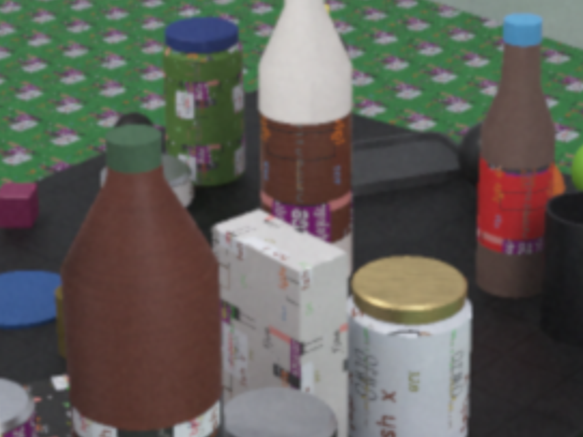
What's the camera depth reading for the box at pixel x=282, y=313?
1056 mm
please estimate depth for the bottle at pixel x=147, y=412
896 mm
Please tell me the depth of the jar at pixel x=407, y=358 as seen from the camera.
1110 mm
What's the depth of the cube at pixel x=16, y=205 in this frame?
1494 mm
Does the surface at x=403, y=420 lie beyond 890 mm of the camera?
yes
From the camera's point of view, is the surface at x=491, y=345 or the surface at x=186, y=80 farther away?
the surface at x=186, y=80
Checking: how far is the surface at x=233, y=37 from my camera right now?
1533 mm
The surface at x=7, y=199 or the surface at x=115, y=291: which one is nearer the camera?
the surface at x=115, y=291
